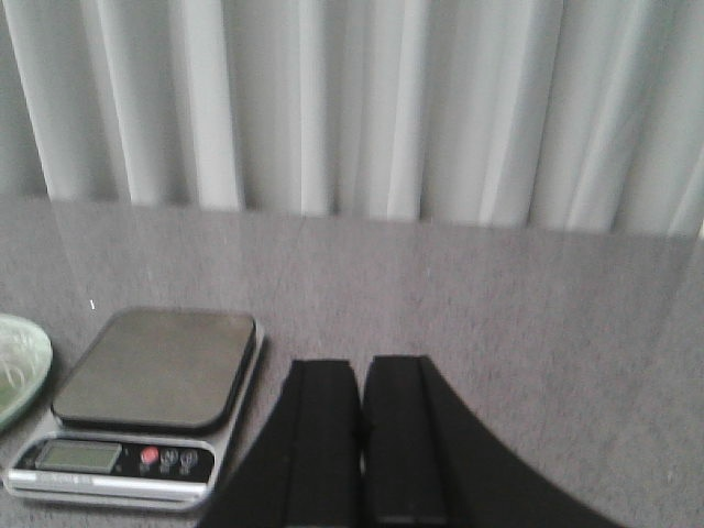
the spot at <143, 70> observed depth - 74.4 cm
farther item, the spot at <135, 382> vs the spot at <574, 19> - the spot at <574, 19>
the spot at <413, 172> to the spot at <143, 70> dist - 39.5 cm
nearer to lens (the spot at <17, 348> / the spot at <413, 172>) - the spot at <17, 348>
real distance the spot at <78, 168> to the spot at <135, 382> - 50.7 cm
camera depth of the spot at <78, 168> - 82.7 cm
distance from camera to the spot at <438, 97> - 73.0 cm
